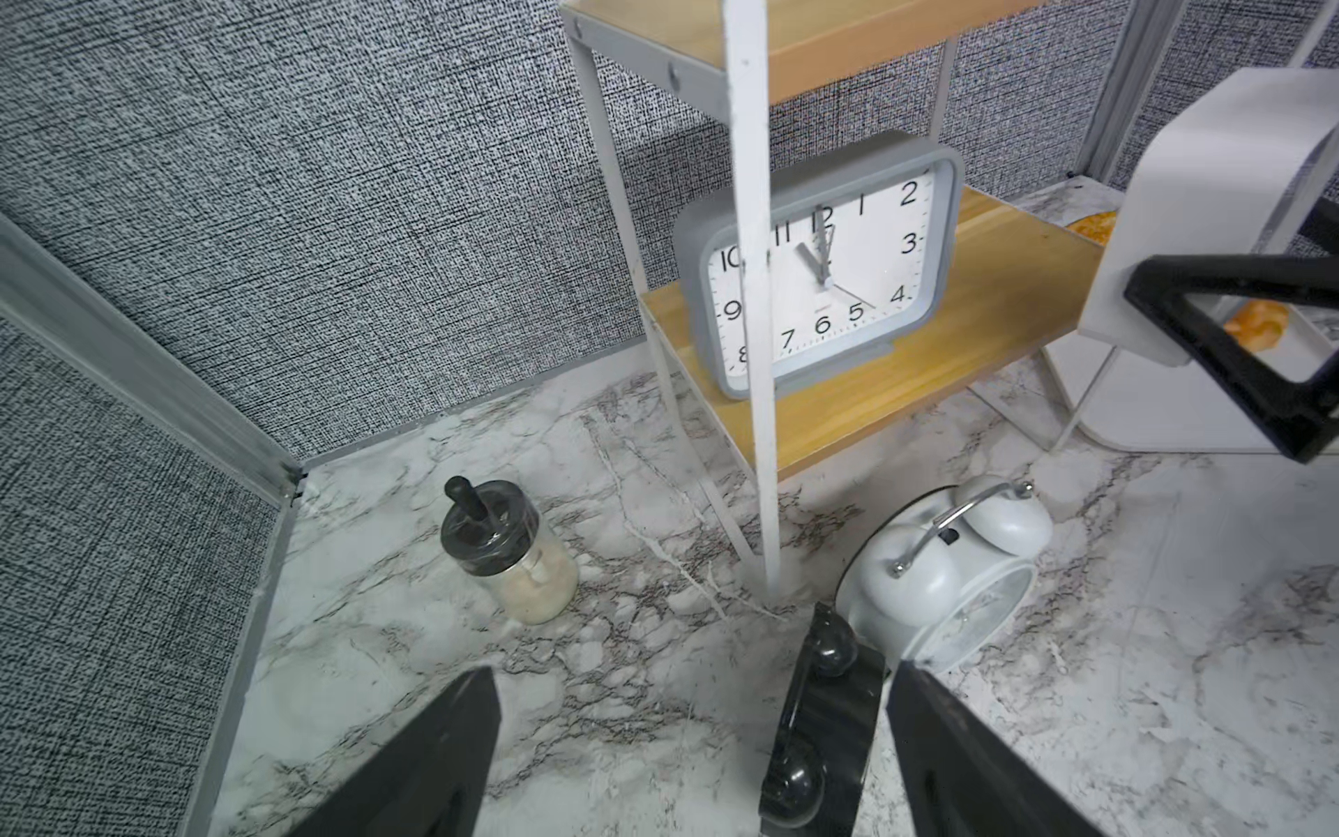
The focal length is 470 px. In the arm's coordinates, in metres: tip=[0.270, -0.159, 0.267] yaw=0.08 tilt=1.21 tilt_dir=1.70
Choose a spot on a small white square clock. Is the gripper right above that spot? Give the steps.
Small white square clock: at (867, 201)
Going straight down, the gripper lands at: (747, 819)
Offset right in the picture ≈ 0.091 m
Offset up in the picture ≈ 0.205 m
Picture right, in the arm's axes = (cos(yaw), sin(yaw)) = (cos(0.08), sin(0.08)) = (0.997, 0.080)
Picture up, in the arm's axes = (-sin(yaw), cos(yaw)) = (-0.080, 0.997)
Move = offset right · picture right + offset up · picture up = 0.091 · (0.997, 0.080) + 0.205 · (-0.080, 0.997) = (0.074, 0.212) m
New position = tip + move = (0.270, -0.159) + (0.074, 0.212) = (0.344, 0.053) m
Length of the move = √(0.074² + 0.212²) = 0.225 m
Lined up (within 0.02 m)? 0.225 ≥ 0.02, so no
